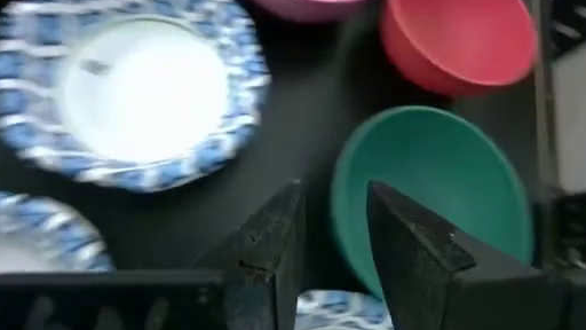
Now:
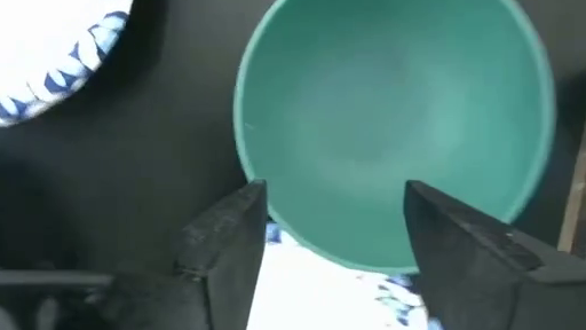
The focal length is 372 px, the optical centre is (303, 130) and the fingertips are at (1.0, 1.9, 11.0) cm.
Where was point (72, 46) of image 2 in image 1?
[210, 143]
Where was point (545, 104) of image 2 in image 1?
[523, 218]
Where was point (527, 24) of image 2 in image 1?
[506, 161]
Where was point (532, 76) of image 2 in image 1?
[512, 199]
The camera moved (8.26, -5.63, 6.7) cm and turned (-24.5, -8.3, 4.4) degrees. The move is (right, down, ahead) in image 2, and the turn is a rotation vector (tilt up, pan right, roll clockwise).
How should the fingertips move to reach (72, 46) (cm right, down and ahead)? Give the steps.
Same point in image 1: (210, 143)
Lens distortion: small
Corrected for the turn = (210, 143) rotated by (24.5, 8.3, -4.4) degrees = (256, -17)
Shift in x = 256 - 72 = 184 px
Pixels from centre = 256 - 303 = -47 px
Depth = (focal length * move right - pixels from centre * move ahead) / shift = (372 * 8.26 - (-47) * 6.7) / 184 = (3072.72 - (-314.9)) / 184 = 3387.62 / 184 = 18.4 cm
Right of the camera = (x - centre x) * depth / focal length = (72 - 303) * 18.4 / 372 = -11.4 cm
Down from the camera = (y - centre y) * depth / focal length = (46 - 130) * 18.4 / 372 = -4.2 cm
Offset = (right, down, depth) - fingertips = (-11.4, -4.2, 18.4) - (1.0, 1.9, 11.0) = (-12.4, -6.1, 7.4) cm
Would closing now pinch that exact spot? no
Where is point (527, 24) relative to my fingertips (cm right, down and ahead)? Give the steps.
Same point in image 1: (506, 161)
Lens distortion: small
Corrected for the turn = (506, 161) rotated by (24.5, 8.3, -4.4) degrees = (597, -31)
Shift in x = 597 - 527 = 70 px
Pixels from centre = 597 - 303 = 294 px
Depth = (focal length * move right - pixels from centre * move ahead) / shift = (372 * 8.26 - 294 * 6.7) / 70 = (3072.72 - 1969.8) / 70 = 1102.92 / 70 = 15.8 cm
Right of the camera = (x - centre x) * depth / focal length = (527 - 303) * 15.8 / 372 = 9.5 cm
Down from the camera = (y - centre y) * depth / focal length = (24 - 130) * 15.8 / 372 = -4.5 cm
Offset = (right, down, depth) - fingertips = (9.5, -4.5, 15.8) - (1.0, 1.9, 11.0) = (8.5, -6.4, 4.8) cm
Would closing now pinch that exact spot? no
